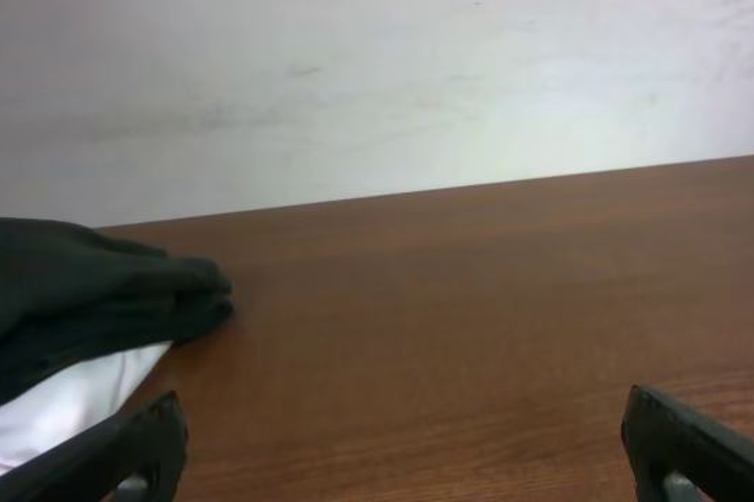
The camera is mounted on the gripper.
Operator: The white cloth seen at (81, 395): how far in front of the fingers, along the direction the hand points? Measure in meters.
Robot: 0.144 m.
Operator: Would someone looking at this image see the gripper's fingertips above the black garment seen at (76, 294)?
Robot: No.
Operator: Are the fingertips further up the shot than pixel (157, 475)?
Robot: Yes.
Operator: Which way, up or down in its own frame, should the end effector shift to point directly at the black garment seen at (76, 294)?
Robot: Down.
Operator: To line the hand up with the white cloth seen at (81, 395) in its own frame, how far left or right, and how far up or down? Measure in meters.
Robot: 0.206 m to the left, then 0.135 m down.
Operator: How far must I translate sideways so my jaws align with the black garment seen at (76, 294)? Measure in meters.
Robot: 0.206 m to the left.
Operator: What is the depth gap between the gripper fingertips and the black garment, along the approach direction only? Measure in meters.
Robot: 0.168 m.
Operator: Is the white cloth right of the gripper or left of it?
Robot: Left.
